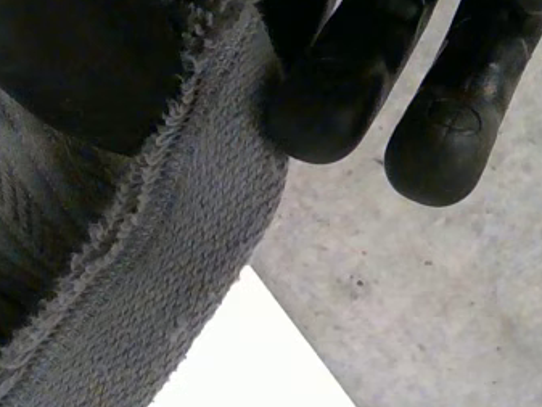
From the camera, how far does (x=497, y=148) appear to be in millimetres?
580

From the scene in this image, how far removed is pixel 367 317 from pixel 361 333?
17 mm

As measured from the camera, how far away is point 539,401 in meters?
0.557

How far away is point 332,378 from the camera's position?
1.992ft

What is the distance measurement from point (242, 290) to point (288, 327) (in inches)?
2.48

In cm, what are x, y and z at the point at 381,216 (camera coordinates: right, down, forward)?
(10.5, 1.2, 61.4)

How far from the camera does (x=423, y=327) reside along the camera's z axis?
0.594 m

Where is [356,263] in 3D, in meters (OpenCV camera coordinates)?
(0.082, 0.058, 0.619)

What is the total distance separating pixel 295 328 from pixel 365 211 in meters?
0.133

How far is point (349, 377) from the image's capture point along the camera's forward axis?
2.016 ft

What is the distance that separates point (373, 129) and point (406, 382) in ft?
0.789

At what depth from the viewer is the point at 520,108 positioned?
1.891 ft

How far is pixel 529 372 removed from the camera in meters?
0.561

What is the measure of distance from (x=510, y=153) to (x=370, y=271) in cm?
16.5

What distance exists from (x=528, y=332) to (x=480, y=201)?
0.397ft

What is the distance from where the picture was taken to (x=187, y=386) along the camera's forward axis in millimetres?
419

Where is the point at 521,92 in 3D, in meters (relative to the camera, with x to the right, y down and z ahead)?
(0.223, -0.099, 0.577)

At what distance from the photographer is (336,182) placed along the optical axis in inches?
24.83
